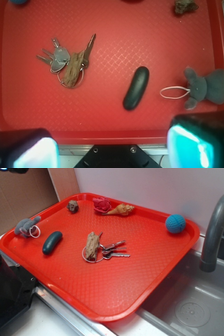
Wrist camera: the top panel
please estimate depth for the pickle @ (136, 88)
23.5cm.

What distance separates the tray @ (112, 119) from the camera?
25.0cm.

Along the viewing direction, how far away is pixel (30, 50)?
26.8cm.

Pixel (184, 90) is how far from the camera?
24.3cm.

